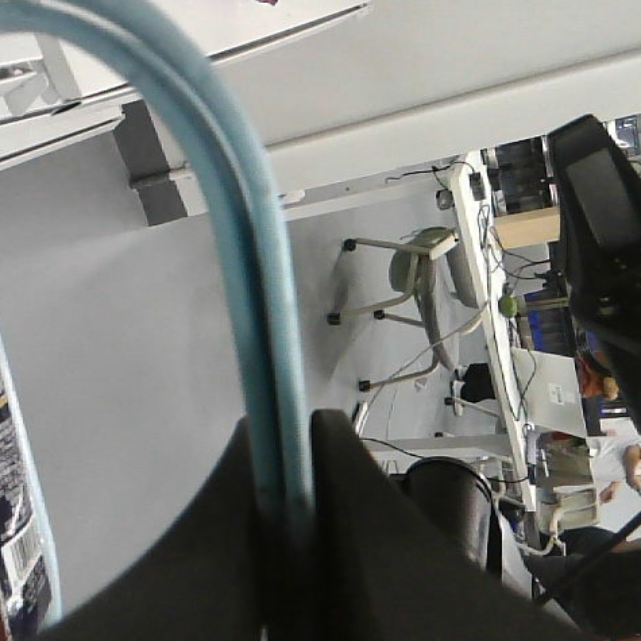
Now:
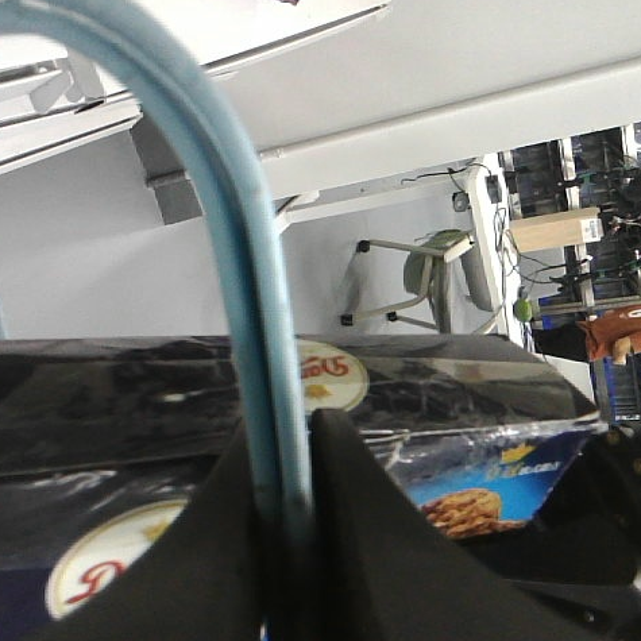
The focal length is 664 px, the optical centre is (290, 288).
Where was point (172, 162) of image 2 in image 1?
[157, 163]
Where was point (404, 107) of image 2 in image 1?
[386, 105]
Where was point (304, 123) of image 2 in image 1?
[287, 123]
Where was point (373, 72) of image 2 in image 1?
[355, 71]
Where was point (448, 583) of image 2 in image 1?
on the gripper
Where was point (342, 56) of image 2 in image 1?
[324, 55]
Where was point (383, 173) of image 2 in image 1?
[367, 172]
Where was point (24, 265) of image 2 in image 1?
[7, 268]
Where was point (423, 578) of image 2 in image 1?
on the gripper
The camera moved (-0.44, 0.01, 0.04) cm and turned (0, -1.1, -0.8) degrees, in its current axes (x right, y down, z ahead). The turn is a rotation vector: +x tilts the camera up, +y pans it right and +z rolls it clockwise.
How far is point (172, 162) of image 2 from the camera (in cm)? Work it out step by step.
In image 1: (157, 163)
Lens distortion: small
Corrected for the turn = (157, 163) rotated by (0, 1.1, 0.8) degrees = (172, 162)
Disparity in x = 172 - 172 = 0 px, too small to triangulate
Estimated depth ≈ 162.6 cm
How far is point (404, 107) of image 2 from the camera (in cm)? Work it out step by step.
In image 1: (386, 105)
Lens distortion: small
Corrected for the turn = (386, 105) rotated by (0, 1.1, 0.8) degrees = (402, 106)
Disparity in x = 402 - 404 = -2 px, too small to triangulate
Estimated depth ≈ 141.2 cm
